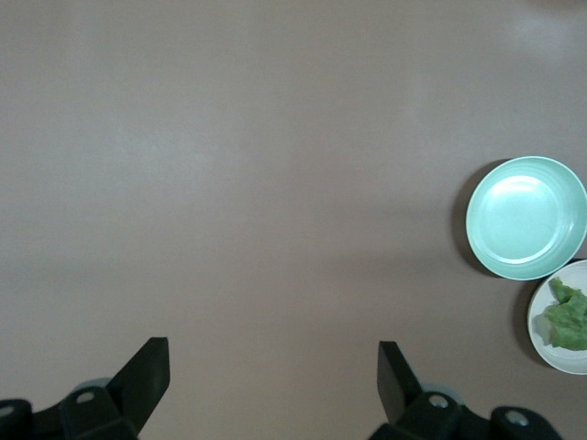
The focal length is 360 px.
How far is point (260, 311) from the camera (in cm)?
59.1
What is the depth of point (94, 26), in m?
0.531
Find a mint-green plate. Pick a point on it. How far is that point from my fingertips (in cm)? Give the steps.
Where the fingertips would meet: pixel (274, 358), depth ≈ 16.4 cm
Mint-green plate: pixel (526, 211), depth ≈ 57.6 cm
Forward = object depth - fingertip depth = 57.6 - 16.4 = 41.2 cm
Right of the fingertips ≈ 38.7 cm
Down from the fingertips ≈ -8.3 cm
Distance = √(forward² + right² + down²) = √(41.2² + 38.7² + (-8.3)²) = 57.1 cm
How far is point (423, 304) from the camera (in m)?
0.598
